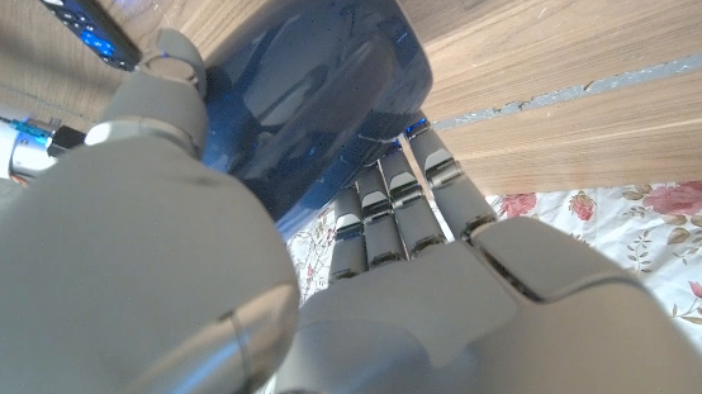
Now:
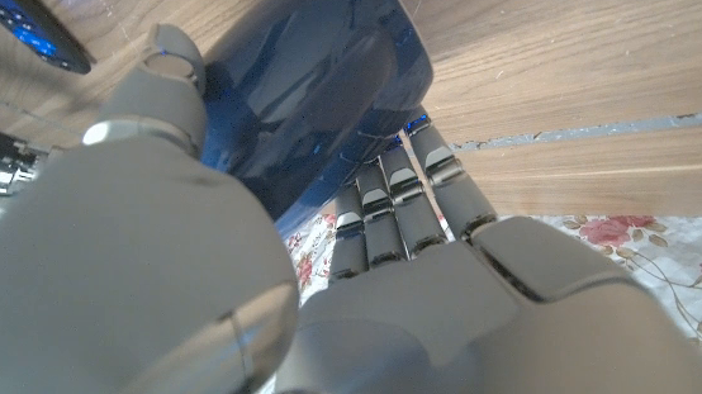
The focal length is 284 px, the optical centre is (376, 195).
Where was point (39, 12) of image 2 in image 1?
[98, 13]
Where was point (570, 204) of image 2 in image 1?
[631, 171]
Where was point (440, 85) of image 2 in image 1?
[474, 38]
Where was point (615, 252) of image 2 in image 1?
[689, 221]
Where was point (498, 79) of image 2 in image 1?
[541, 19]
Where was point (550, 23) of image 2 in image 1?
out of view
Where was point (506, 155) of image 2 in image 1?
[552, 115]
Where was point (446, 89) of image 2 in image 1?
[482, 41]
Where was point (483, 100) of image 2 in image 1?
[524, 49]
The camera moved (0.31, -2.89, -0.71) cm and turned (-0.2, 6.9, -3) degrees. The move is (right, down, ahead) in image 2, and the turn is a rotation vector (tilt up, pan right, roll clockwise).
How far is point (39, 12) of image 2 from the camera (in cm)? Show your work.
Match in image 1: (98, 13)
Lens distortion: small, but non-square pixels can throw off triangulation
Depth by eye ≈ 23.9 cm
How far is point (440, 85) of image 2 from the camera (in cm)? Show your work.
Match in image 1: (474, 38)
Lens distortion: small, but non-square pixels can throw off triangulation
Depth by eye ≈ 25.4 cm
